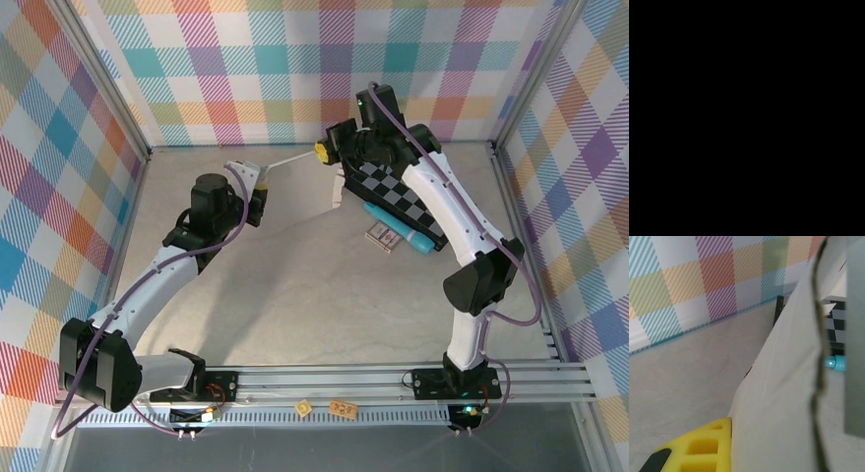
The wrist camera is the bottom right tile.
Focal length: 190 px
70 centimetres: is the spot at (678, 411) farther than that from the camera?
=> No
Given the spot at (658, 311) and the spot at (669, 423), return the one farther from the camera.
=> The spot at (658, 311)
Find the distance between the spot at (713, 354) and the spot at (762, 290).
=> 26.9 centimetres
ok so the spot at (767, 303) and the spot at (713, 354), which one is further away from the camera in this shot
=> The spot at (767, 303)
